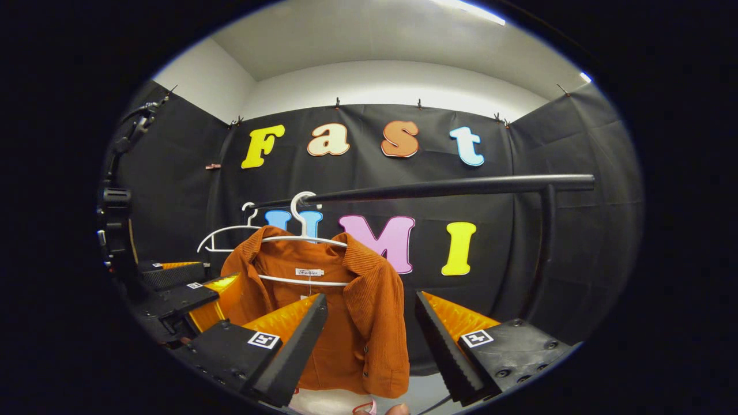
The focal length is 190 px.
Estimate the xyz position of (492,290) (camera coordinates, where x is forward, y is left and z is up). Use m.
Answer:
(0.786, -0.685, -0.502)

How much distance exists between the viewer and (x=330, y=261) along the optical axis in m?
0.372

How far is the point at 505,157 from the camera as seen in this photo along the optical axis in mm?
905

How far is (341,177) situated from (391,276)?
0.689 meters

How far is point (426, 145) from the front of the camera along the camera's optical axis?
0.930 m

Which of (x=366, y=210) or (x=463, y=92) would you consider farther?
(x=463, y=92)

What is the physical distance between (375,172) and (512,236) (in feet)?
2.882

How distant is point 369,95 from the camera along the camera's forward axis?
1.158m

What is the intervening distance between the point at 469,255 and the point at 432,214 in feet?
1.016

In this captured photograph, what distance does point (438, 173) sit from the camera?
901 millimetres

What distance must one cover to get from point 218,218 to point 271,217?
0.422 metres

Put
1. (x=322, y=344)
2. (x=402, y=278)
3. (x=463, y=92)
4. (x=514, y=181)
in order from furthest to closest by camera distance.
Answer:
(x=463, y=92)
(x=402, y=278)
(x=322, y=344)
(x=514, y=181)

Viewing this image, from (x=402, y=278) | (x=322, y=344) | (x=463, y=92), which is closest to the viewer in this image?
(x=322, y=344)

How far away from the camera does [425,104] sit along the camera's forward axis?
1.069 metres

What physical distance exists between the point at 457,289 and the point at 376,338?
25.49 inches

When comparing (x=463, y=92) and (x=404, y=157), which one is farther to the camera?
(x=463, y=92)

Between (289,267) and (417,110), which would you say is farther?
(417,110)

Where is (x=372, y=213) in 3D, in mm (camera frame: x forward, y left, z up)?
(871, -3, -8)

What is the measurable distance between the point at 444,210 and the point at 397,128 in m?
0.580

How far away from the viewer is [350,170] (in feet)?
3.030

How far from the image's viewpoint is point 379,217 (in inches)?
34.10

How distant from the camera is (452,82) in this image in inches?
47.93

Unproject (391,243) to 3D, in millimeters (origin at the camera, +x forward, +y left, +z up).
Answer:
(832, -90, -164)
